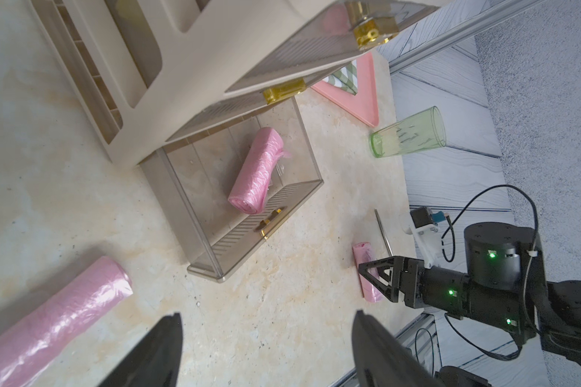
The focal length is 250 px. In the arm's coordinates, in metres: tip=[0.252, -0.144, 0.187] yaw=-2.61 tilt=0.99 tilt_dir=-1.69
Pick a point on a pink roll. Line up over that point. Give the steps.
Pink roll: at (11, 361)
Going straight down, the gripper lands at: (136, 286)
Gap right in the image ≈ -0.066 m
Gap up in the image ≈ -0.035 m
Image right, in the arm's axes = (cos(yaw), sin(yaw)) = (cos(-2.61), sin(-2.61)) = (-0.862, -0.507)
Image up, in the arm's axes = (-sin(yaw), cos(yaw)) = (0.507, -0.862)
Move = gap right × image right + gap up × image up = -0.066 × (-0.862, -0.507) + (-0.035) × (0.507, -0.862) = (0.039, 0.064) m
Target = tip + move = (0.252, -0.144) + (0.039, 0.064) = (0.291, -0.080) m
Distance to move = √(0.039² + 0.064²) = 0.075 m
Lined up before moving (within 0.02 m)? 0.075 ≥ 0.02, so no
